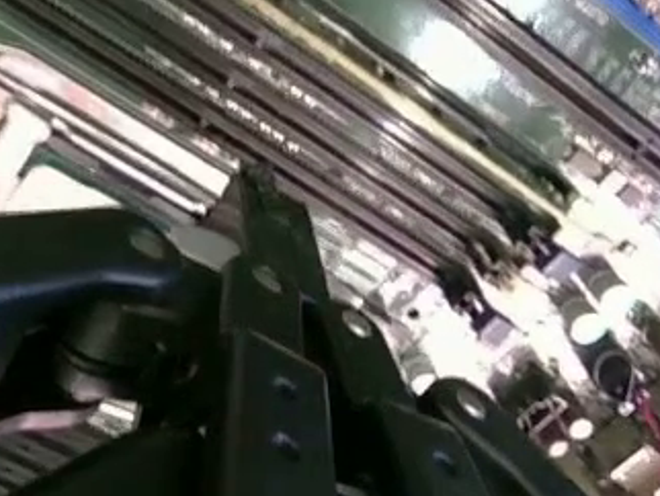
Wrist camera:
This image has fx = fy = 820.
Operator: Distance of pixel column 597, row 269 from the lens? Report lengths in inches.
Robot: 8.3
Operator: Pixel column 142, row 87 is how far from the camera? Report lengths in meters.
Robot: 0.169
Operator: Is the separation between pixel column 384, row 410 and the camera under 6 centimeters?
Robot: No.
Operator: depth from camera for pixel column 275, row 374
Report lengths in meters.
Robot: 0.096
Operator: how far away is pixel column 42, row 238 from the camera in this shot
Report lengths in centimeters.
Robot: 10.1
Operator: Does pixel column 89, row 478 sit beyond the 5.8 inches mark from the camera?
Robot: No.
